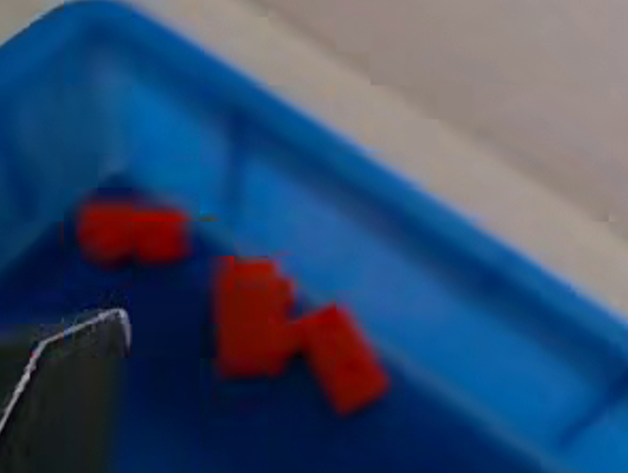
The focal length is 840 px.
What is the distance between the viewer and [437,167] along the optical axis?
29.7 centimetres

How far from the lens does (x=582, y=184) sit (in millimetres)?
300

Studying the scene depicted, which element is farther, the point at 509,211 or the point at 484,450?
the point at 509,211

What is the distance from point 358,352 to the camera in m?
0.238

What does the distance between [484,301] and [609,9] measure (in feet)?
0.665

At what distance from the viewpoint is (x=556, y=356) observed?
0.205 m

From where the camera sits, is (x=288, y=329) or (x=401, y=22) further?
(x=401, y=22)

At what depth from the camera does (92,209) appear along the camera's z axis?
25.5cm

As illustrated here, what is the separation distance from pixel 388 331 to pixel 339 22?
0.480 feet

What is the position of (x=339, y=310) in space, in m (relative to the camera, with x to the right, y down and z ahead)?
(0.008, 0.022, 0.244)

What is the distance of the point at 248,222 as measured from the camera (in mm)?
250

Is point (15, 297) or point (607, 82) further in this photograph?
point (607, 82)

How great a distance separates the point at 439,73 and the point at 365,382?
0.464ft

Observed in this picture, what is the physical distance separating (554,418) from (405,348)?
0.046 m

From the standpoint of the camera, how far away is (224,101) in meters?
0.228

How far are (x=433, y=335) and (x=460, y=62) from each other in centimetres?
14.1

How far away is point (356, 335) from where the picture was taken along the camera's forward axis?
24.0 centimetres

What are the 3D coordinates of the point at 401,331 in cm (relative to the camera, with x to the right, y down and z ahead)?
(2.5, 2.7, 23.6)

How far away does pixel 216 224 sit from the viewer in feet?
0.855

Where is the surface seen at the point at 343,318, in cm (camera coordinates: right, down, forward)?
(0.9, 2.4, 24.3)
